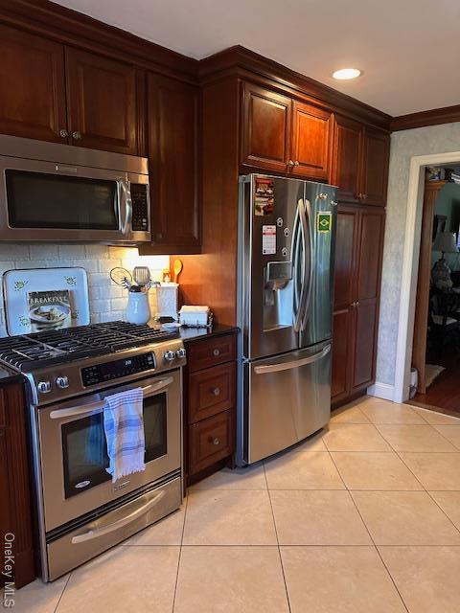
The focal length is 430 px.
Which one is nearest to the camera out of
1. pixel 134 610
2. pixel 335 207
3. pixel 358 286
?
pixel 134 610

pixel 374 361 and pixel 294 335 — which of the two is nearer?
pixel 294 335

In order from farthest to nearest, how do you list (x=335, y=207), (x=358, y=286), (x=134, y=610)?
(x=358, y=286), (x=335, y=207), (x=134, y=610)

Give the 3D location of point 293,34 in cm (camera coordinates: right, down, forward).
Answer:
(31, -131, 206)

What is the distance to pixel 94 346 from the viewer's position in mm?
1907

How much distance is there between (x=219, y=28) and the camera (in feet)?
6.61

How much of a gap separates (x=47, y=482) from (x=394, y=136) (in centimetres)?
350

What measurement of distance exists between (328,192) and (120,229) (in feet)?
4.44

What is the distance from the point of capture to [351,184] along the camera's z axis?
125 inches

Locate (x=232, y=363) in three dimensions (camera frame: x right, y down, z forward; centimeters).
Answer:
(1, 33, 247)

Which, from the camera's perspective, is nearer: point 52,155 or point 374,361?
point 52,155

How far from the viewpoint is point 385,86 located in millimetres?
2766

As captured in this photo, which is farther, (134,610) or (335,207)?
(335,207)

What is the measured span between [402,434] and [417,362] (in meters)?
1.05

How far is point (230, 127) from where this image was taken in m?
2.36

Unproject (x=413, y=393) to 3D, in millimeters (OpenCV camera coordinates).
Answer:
(1674, 791, 3924)

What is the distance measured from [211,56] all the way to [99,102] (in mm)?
696

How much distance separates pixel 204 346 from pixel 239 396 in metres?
0.42

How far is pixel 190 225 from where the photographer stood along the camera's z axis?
2.57m

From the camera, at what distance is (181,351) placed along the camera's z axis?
6.92 ft

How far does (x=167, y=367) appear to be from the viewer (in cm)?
205

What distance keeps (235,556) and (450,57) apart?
2.75 meters

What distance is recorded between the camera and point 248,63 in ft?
7.56
